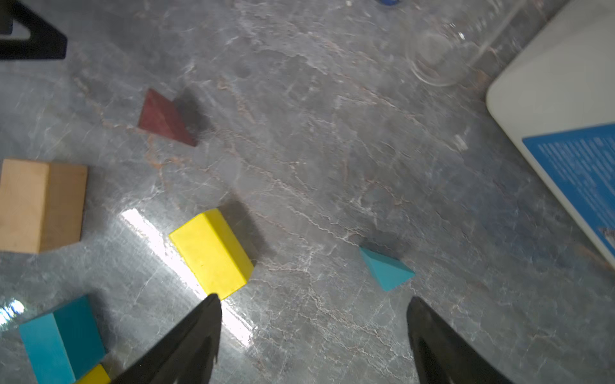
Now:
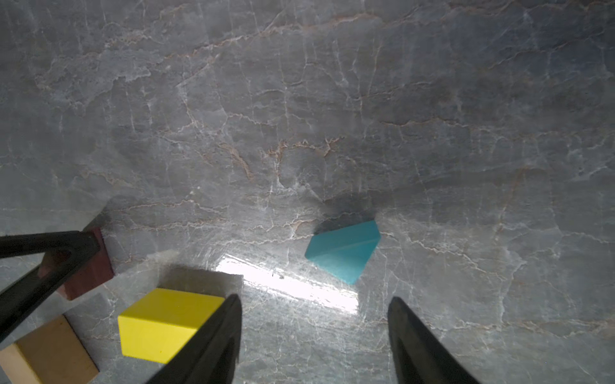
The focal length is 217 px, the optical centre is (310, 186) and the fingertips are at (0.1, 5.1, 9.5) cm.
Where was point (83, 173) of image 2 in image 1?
[219, 84]
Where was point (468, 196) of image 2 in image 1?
[451, 280]
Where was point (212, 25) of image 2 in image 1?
[383, 86]
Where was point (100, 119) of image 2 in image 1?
[267, 65]
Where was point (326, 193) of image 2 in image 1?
[382, 226]
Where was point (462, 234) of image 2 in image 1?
[437, 299]
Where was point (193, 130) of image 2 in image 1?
[328, 128]
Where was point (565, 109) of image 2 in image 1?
[510, 266]
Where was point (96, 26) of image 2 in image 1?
[312, 17]
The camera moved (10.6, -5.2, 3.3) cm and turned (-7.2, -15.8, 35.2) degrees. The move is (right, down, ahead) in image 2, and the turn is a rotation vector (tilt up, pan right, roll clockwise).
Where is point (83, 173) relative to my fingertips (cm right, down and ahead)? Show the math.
In image 1: (219, 84)
Lens distortion: small
With the camera's turn undone = (219, 84) rotated by (7.2, 15.8, -35.2) degrees = (231, 115)
Disparity in x = 231 − 83 = 148 px
Pixels from centre = 231 − 310 = -79 px
Depth = (focal length × move right − pixels from centre × move ahead) / disparity = (217 × 10.6 − (-79) × 3.3) / 148 = (2300.2 − (-260.7)) / 148 = 2560.9 / 148 = 17.3 cm
Right of the camera ≈ -18.3 cm
Down from the camera ≈ -0.9 cm
Offset = (right, down, depth) − fingertips = (-18.3, -0.9, 17.3) − (0.1, 5.1, 9.5) = (-18.4, -6.0, 7.8) cm
Between the fingers? no
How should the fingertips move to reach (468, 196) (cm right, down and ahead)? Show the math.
In image 1: (451, 280)
Lens distortion: small
With the camera's turn undone = (451, 280) rotated by (7.2, 15.8, -35.2) degrees = (582, 129)
Disparity in x = 582 − 468 = 114 px
Pixels from centre = 582 − 310 = 272 px
Depth = (focal length × move right − pixels from centre × move ahead) / disparity = (217 × 10.6 − 272 × 3.3) / 114 = (2300.2 − 897.6) / 114 = 1402.6 / 114 = 12.3 cm
Right of the camera = (x − centre x) × depth / focal length = (468 − 310) × 12.3 / 217 = 9.0 cm
Down from the camera = (y − centre y) × depth / focal length = (196 − 186) × 12.3 / 217 = 0.6 cm
Offset = (right, down, depth) − fingertips = (9.0, 0.6, 12.3) − (0.1, 5.1, 9.5) = (8.9, -4.5, 2.8) cm
Between the fingers? no
